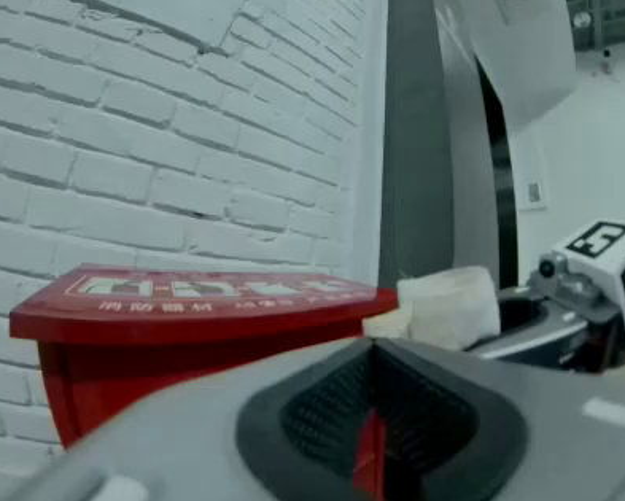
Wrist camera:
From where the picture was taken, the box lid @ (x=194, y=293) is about 8.6 inches away.
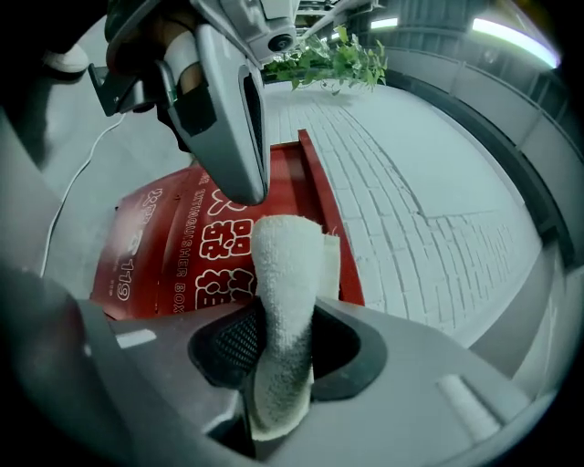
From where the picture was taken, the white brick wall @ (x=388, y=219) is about 15.5 inches away.
